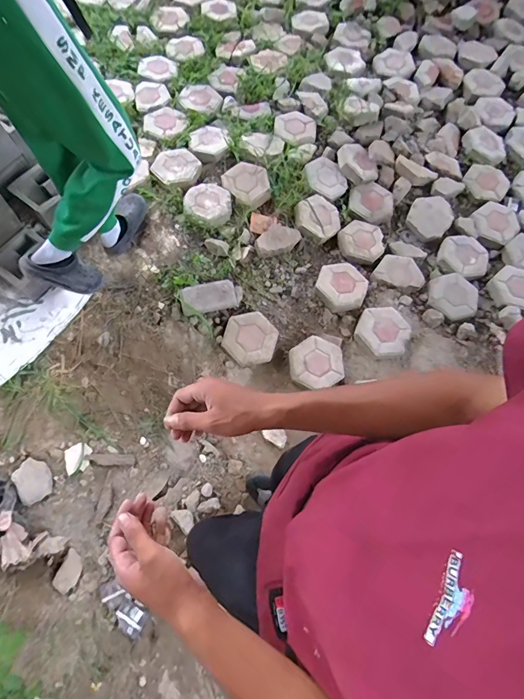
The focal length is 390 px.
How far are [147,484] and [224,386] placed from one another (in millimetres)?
1030

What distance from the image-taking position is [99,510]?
1270mm

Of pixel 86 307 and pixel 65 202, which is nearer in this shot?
pixel 65 202

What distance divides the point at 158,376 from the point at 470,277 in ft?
4.68

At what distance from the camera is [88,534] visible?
1.25 metres

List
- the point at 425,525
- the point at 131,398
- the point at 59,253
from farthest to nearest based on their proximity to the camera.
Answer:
the point at 131,398, the point at 59,253, the point at 425,525

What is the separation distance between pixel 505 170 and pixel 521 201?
0.21 m

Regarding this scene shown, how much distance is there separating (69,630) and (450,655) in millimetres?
1332

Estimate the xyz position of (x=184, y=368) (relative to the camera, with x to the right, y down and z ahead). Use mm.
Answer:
(-293, 69, 1458)

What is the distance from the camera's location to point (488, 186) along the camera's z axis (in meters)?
1.95

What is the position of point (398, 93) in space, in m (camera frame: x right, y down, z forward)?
(0.690, -1.298, 1.955)

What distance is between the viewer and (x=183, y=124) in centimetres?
173.8

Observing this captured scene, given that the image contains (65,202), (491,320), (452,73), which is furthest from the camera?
(452,73)

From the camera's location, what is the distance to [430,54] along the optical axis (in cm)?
212.1

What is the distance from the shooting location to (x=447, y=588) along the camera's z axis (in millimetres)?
221

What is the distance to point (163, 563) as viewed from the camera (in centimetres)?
40.9

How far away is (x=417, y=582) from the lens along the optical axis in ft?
0.77

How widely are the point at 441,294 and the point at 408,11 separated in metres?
1.68

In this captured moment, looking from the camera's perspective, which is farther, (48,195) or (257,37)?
(257,37)

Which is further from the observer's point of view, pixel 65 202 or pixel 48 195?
pixel 48 195

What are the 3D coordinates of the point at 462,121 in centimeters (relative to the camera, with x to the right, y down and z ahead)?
(105.2, -120.1, 204.8)

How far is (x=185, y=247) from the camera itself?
4.984ft

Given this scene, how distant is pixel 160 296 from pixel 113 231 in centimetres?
29.5
